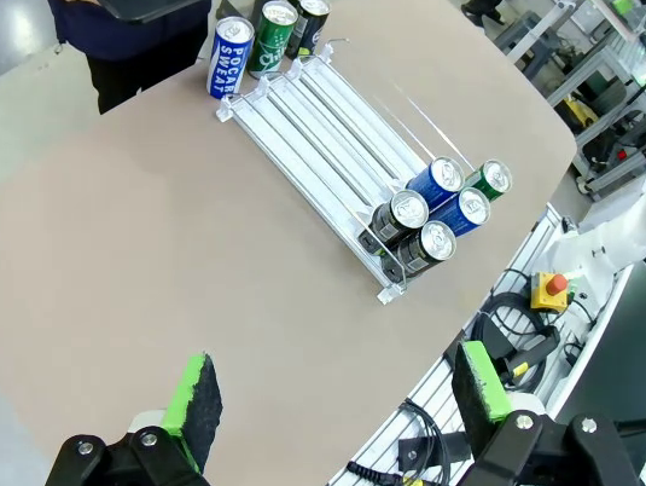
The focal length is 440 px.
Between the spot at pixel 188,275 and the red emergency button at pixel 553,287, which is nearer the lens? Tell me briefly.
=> Going with the spot at pixel 188,275.
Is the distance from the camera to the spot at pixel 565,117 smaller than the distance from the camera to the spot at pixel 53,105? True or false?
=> False.
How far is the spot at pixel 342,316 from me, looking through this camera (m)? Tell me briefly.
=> 0.596 m from the camera.
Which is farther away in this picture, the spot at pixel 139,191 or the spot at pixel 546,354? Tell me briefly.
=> the spot at pixel 546,354
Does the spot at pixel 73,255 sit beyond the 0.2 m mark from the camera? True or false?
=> True.
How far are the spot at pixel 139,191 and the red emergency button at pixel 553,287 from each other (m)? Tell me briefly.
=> About 0.800 m.
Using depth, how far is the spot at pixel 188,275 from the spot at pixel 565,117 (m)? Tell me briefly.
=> Best guess: 2.403 m.
